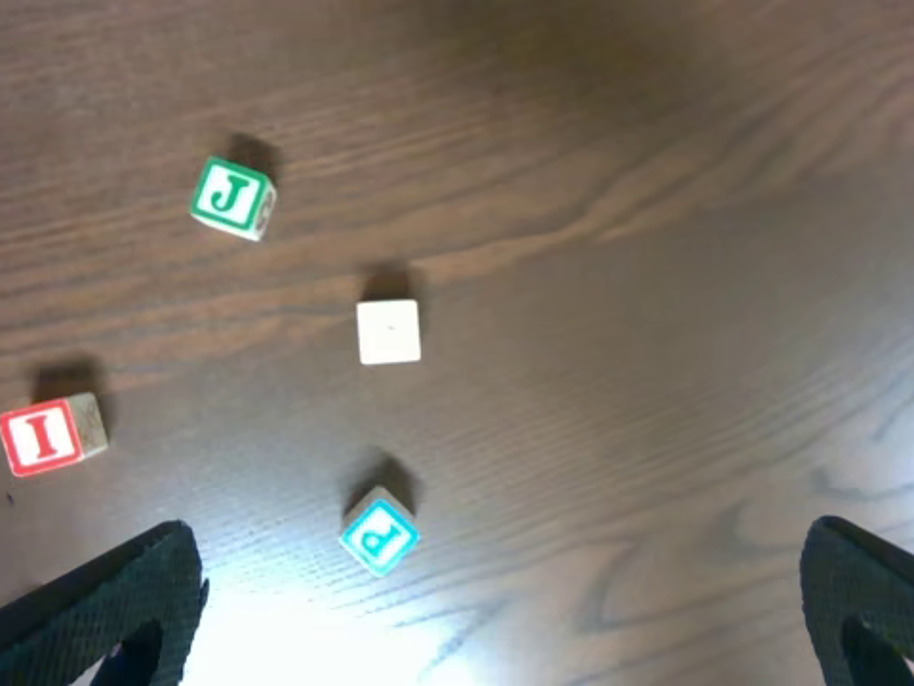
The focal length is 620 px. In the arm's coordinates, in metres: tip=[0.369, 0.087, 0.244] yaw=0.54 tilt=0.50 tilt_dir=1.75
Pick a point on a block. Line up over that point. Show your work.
Block: at (54, 435)
Where the gripper would land: (406, 418)
Offset right in the picture ≈ -0.164 m
Offset up in the picture ≈ -0.003 m
Picture right, in the arm's axes = (cos(yaw), sin(yaw)) = (cos(0.54), sin(0.54)) = (0.858, 0.514)
Picture up, in the arm's axes = (-sin(yaw), cos(yaw)) = (-0.514, 0.858)
Move = offset right × picture right + offset up × picture up = -0.164 × (0.858, 0.514) + (-0.003) × (-0.514, 0.858) = (-0.139, -0.087) m
Goal = tip + move = (0.369, 0.087) + (-0.139, -0.087) = (0.230, 0.000) m
Length of the move = √((-0.139)² + (-0.087)²) = 0.164 m
Lined up before moving (within 0.02 m)? 0.164 ≥ 0.02, so no
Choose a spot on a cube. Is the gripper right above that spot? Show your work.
Cube: at (379, 536)
Where the gripper would land: (406, 418)
Offset right in the picture ≈ -0.014 m
Offset up in the picture ≈ -0.057 m
Picture right, in the arm's axes = (cos(yaw), sin(yaw)) = (cos(0.54), sin(0.54)) = (0.858, 0.514)
Picture up, in the arm's axes = (-sin(yaw), cos(yaw)) = (-0.514, 0.858)
Move = offset right × picture right + offset up × picture up = -0.014 × (0.858, 0.514) + (-0.057) × (-0.514, 0.858) = (0.017, -0.056) m
Goal = tip + move = (0.369, 0.087) + (0.017, -0.056) = (0.386, 0.031) m
Length of the move = √(0.017² + (-0.056)²) = 0.059 m
Lined up (within 0.02 m)? 0.059 ≥ 0.02, so no
